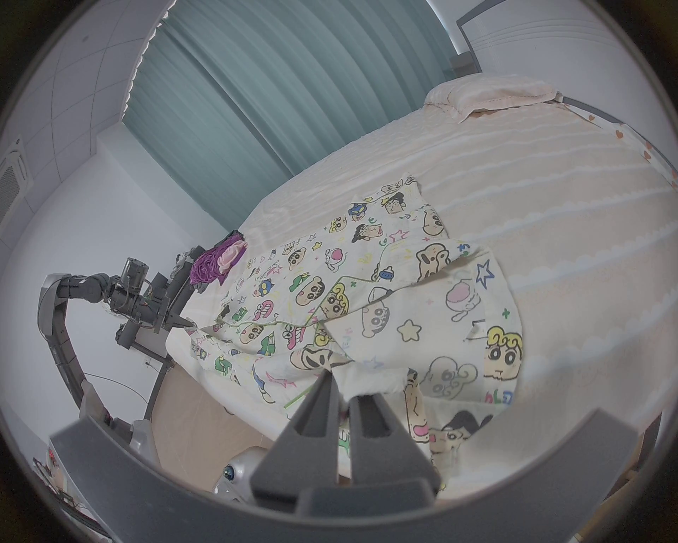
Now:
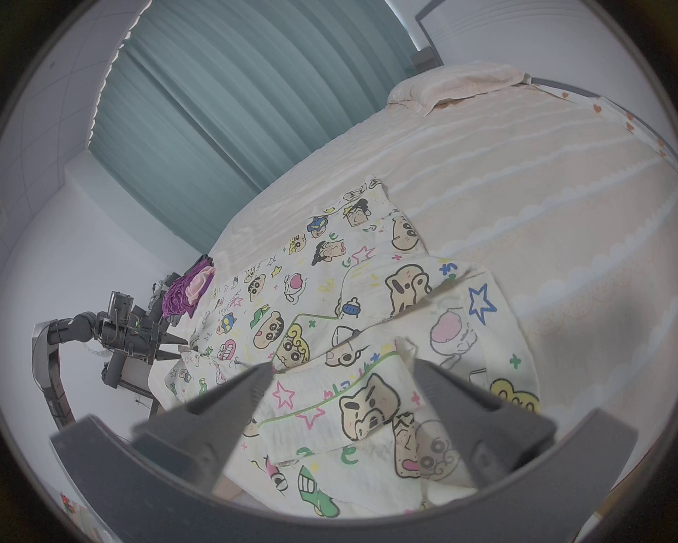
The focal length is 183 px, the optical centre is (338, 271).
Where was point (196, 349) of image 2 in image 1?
[227, 310]
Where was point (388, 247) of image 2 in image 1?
[419, 232]
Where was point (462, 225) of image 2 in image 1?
[479, 221]
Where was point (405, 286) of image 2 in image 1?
[430, 259]
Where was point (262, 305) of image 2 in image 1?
[302, 273]
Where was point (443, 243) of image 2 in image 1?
[462, 233]
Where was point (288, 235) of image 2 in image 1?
[328, 217]
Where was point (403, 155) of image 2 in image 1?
[437, 158]
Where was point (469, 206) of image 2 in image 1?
[486, 208]
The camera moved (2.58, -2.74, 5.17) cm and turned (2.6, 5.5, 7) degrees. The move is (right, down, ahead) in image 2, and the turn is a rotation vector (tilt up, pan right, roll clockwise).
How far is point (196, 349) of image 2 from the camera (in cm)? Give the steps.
Same point in image 1: (227, 310)
Lens distortion: too large to triangulate
Depth ≈ 34.1 cm
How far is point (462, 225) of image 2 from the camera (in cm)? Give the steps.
Same point in image 1: (479, 221)
Lens distortion: too large to triangulate
Depth ≈ 15.9 cm
